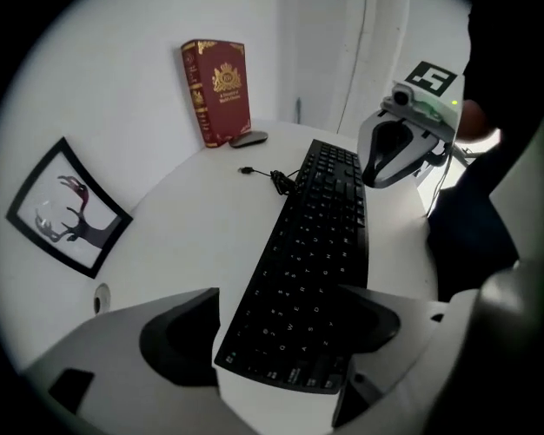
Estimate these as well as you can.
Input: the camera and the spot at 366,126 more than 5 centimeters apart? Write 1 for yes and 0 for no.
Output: 1
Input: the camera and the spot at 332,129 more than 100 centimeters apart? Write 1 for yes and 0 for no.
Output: 0
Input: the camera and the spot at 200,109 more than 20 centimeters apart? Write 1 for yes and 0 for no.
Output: 1
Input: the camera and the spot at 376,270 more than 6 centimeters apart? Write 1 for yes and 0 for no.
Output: 1
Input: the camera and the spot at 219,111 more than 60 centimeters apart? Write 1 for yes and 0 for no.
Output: 0
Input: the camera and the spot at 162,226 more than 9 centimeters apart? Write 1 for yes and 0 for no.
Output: 1
